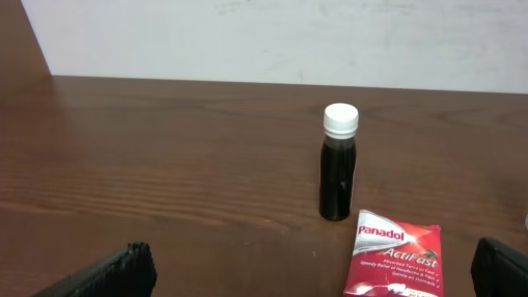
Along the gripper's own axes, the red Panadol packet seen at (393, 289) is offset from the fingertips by 0.06 m right, 0.12 m down and 0.09 m forward.
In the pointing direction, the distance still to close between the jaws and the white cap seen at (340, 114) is 0.20 m.
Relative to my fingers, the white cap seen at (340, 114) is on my right.
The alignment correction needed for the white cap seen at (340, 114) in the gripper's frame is 0.03 m right and 0.04 m down.
